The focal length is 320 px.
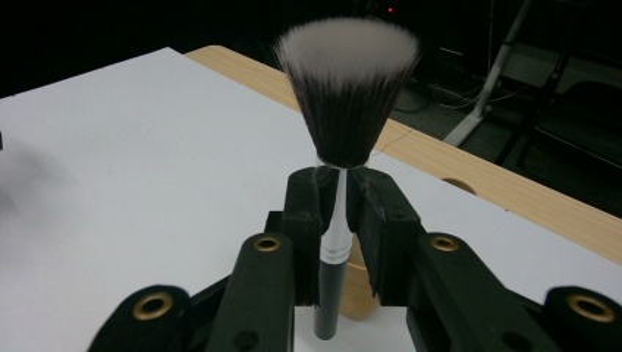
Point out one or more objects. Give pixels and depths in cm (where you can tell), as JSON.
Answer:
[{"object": "makeup brush", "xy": [345, 94]}, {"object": "cup", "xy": [357, 292], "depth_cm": 20.5}]

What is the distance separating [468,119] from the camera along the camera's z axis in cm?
152.4

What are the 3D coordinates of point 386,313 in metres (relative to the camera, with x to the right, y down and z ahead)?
(0.059, 0.105, 0.244)

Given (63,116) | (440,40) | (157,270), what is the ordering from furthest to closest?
(440,40)
(63,116)
(157,270)

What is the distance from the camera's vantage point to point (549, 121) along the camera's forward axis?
2.765 ft

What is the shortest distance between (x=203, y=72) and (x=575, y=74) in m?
1.35

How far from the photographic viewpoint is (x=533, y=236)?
0.967 feet

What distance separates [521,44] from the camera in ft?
4.22

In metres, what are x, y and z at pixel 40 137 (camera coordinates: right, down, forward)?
(-0.331, -0.048, 0.388)

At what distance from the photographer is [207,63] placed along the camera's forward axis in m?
0.58

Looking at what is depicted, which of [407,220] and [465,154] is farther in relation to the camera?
[465,154]

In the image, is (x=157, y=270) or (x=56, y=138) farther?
(x=56, y=138)

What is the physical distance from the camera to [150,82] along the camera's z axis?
492 millimetres

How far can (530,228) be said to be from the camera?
30.2 cm

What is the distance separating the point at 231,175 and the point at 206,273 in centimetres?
11.9

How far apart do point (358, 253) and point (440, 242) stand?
0.14 metres

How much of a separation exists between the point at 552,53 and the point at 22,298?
5.329 ft

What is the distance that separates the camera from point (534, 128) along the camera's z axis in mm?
864
